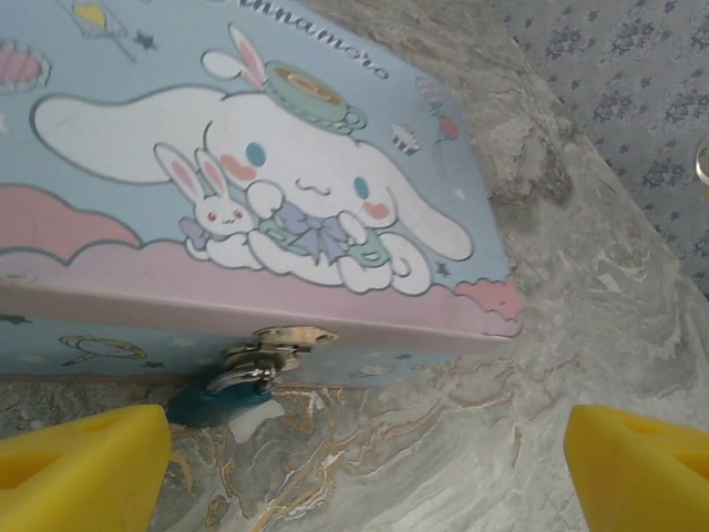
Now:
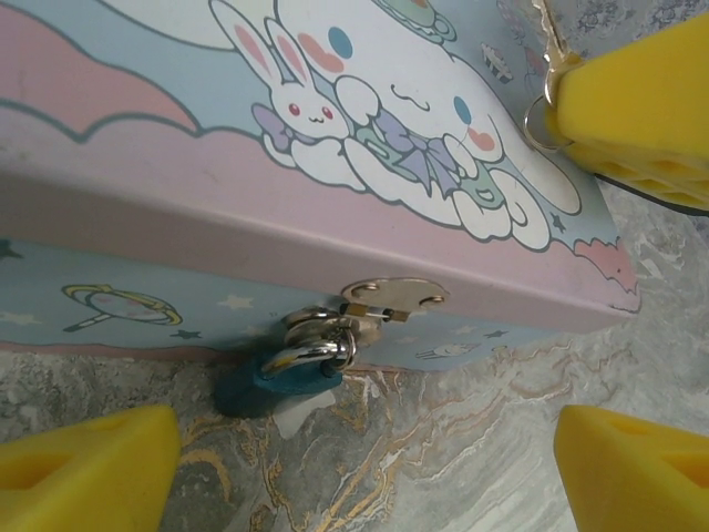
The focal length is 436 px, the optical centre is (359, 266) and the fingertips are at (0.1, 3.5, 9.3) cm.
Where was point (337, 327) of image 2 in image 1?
[262, 357]
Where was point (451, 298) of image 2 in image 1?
[339, 336]
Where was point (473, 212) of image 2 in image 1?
[355, 272]
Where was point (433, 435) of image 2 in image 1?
[372, 439]
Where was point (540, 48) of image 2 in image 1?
[457, 113]
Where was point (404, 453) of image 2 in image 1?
[344, 455]
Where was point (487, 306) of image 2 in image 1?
[375, 339]
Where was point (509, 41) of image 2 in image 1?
[422, 114]
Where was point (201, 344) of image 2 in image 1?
[166, 371]
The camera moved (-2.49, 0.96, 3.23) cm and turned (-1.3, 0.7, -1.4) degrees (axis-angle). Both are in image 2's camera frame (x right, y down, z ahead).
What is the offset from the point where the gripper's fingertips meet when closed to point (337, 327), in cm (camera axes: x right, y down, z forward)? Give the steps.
Match in image 1: (262, 357)
Lens distortion: small
With the camera's turn undone = (262, 357) rotated by (1.3, -0.7, 1.4) degrees = (255, 345)
Disparity in x = 255 - 337 = -82 px
Pixels from centre = 255 - 359 = -104 px
Depth = (focal length * move right - pixels from centre * move ahead) / disparity = (436 * (-2.49) - (-104) * 3.23) / (-82) = (-1085.64 - (-335.92)) / (-82) = -749.72 / (-82) = 9.1 cm
Right of the camera = (x - centre x) * depth / focal length = (337 - 359) * 9.1 / 436 = -0.5 cm
Down from the camera = (y - centre y) * depth / focal length = (327 - 266) * 9.1 / 436 = 1.3 cm
From the fingertips = (right, down, depth) - fingertips = (-0.5, 1.3, 9.1) - (0.1, 3.5, 9.3) = (-0.6, -2.2, -0.2) cm
Is that point where the fingertips would close? no
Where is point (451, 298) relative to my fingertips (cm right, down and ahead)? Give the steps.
Match in image 1: (339, 336)
Lens distortion: small
With the camera's turn undone = (339, 336) rotated by (1.3, -0.7, 1.4) degrees = (332, 325)
Disparity in x = 332 - 451 = -119 px
Pixels from centre = 332 - 359 = -27 px
Depth = (focal length * move right - pixels from centre * move ahead) / disparity = (436 * (-2.49) - (-27) * 3.23) / (-119) = (-1085.64 - (-87.21)) / (-119) = -998.43 / (-119) = 8.4 cm
Right of the camera = (x - centre x) * depth / focal length = (451 - 359) * 8.4 / 436 = 1.8 cm
Down from the camera = (y - centre y) * depth / focal length = (298 - 266) * 8.4 / 436 = 0.6 cm
From the fingertips = (right, down, depth) - fingertips = (1.8, 0.6, 8.4) - (0.1, 3.5, 9.3) = (1.7, -2.9, -0.9) cm
Is that point where the fingertips would close? no
